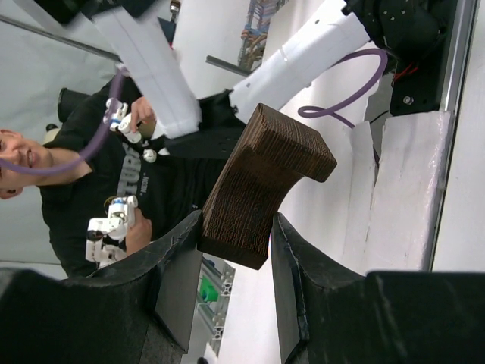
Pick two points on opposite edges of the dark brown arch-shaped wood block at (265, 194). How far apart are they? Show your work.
True size: about 6.6 cm
Endpoints: (230, 260), (303, 124)
Size in pixels = sqrt((303 - 230)^2 + (260 - 124)^2) = 154 px
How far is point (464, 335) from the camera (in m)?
0.03
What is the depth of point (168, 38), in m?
2.11
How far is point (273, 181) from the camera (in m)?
0.13
